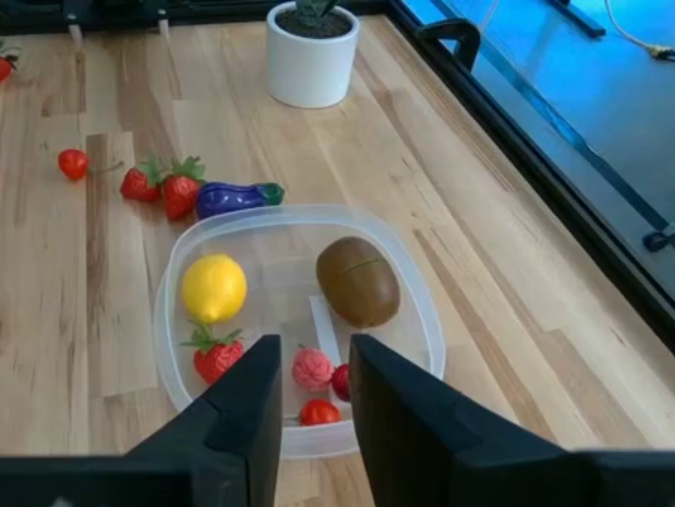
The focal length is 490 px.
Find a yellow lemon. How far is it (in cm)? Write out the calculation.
Pixel: (215, 282)
Opposite edges: (206, 257), (221, 320)
Size in pixels = √((221 − 206)² + (320 − 257)²) = 65 px
Real size ≈ 4.5 cm
Depth = focal length × real size / size in pixels = 490 × 4.5 / 65 = 33.9 cm
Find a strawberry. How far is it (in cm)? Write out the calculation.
Pixel: (185, 179)
Opposite edges: (184, 162), (184, 215)
Size in pixels = 215 − 162 = 53 px
Real size ≈ 4.6 cm
Depth = focal length × real size / size in pixels = 490 × 4.6 / 53 = 42.5 cm
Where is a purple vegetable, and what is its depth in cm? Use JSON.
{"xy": [222, 197], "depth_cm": 39.3}
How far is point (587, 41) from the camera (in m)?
2.957
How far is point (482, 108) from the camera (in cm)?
53.5
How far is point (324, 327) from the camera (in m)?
0.352
